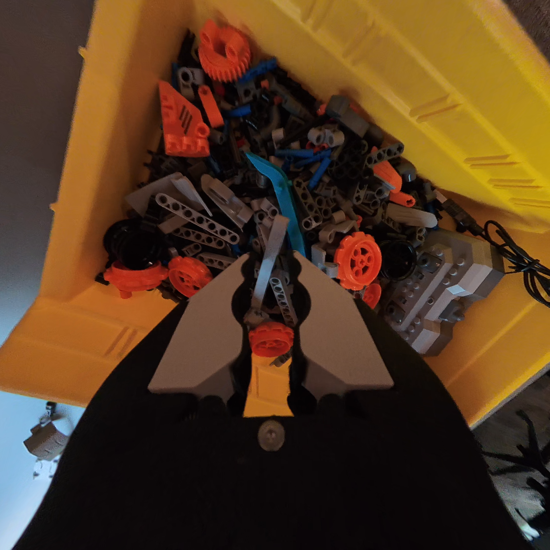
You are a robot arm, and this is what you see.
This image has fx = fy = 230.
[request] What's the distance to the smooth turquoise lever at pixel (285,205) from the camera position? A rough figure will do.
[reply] 15 centimetres
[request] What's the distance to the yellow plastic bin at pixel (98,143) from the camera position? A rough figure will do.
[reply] 11 centimetres
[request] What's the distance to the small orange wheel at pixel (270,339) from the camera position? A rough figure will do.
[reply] 16 centimetres
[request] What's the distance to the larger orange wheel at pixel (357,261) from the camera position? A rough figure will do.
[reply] 16 centimetres
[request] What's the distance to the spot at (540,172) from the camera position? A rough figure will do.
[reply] 12 centimetres
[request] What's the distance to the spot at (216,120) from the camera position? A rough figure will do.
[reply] 14 centimetres
